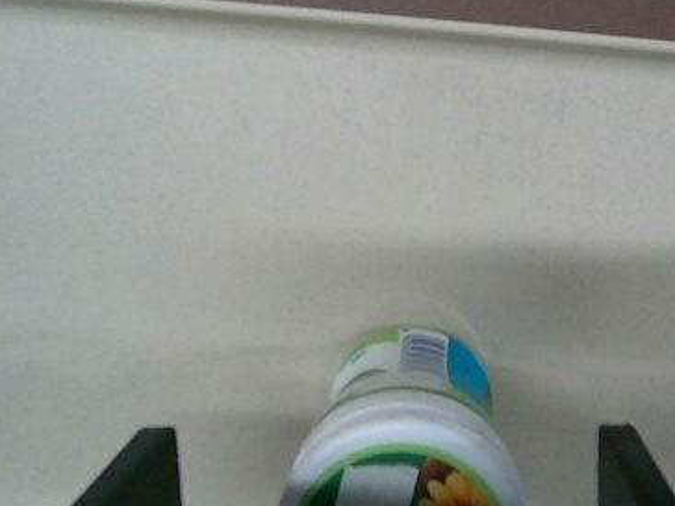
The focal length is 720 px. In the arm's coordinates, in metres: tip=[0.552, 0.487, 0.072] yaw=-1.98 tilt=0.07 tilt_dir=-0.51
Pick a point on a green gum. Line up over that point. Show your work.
Green gum: pixel (401, 501)
Where the gripper would land: (392, 431)
Offset right in the picture ~ 0.002 m
Offset up in the picture ~ -0.011 m
Picture right, in the arm's axes = (cos(yaw), sin(yaw)) = (cos(-1.98), sin(-1.98)) = (-0.398, -0.917)
Picture up, in the arm's axes = (-sin(yaw), cos(yaw)) = (0.917, -0.398)
Move = offset right * picture right + offset up * picture up = 0.002 * (-0.398, -0.917) + (-0.011) * (0.917, -0.398) = (-0.011, 0.003) m
New position = tip + move = (0.552, 0.487) + (-0.011, 0.003) = (0.541, 0.490) m
Length of the move = sqrt((-0.011)**2 + 0.003**2) = 0.011 m
Lined up before the move (within 0.02 m)? 0.011 < 0.02, so yes
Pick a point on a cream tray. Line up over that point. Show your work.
Cream tray: pixel (115, 204)
Where the gripper would land: (392, 431)
Offset right in the picture ~ -0.093 m
Offset up in the picture ~ 0.046 m
Picture right, in the arm's axes = (cos(yaw), sin(yaw)) = (cos(-1.98), sin(-1.98)) = (-0.398, -0.917)
Picture up, in the arm's axes = (-sin(yaw), cos(yaw)) = (0.917, -0.398)
Move = offset right * picture right + offset up * picture up = -0.093 * (-0.398, -0.917) + 0.046 * (0.917, -0.398) = (0.079, 0.067) m
New position = tip + move = (0.552, 0.487) + (0.079, 0.067) = (0.631, 0.554) m
Length of the move = sqrt(0.079**2 + 0.067**2) = 0.104 m
Lined up before the move (within 0.02 m)? 0.104 >= 0.02, so no
